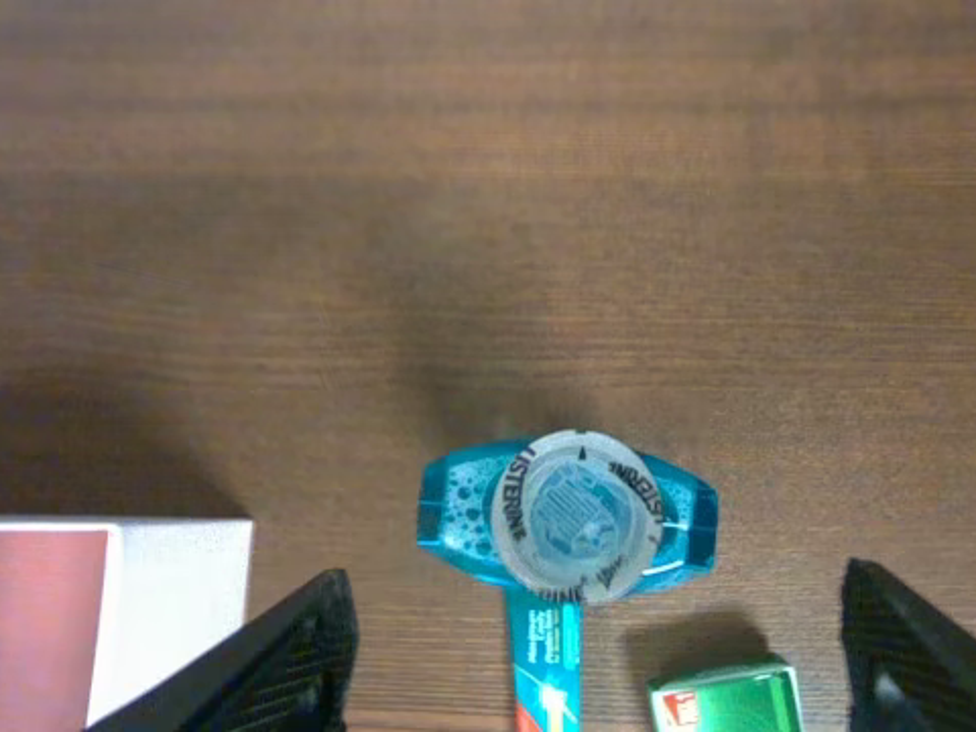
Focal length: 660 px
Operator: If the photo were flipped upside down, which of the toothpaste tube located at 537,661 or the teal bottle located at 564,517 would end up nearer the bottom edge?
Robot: the teal bottle
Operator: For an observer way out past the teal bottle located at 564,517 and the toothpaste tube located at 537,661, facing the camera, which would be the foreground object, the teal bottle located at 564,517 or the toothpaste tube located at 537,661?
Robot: the toothpaste tube
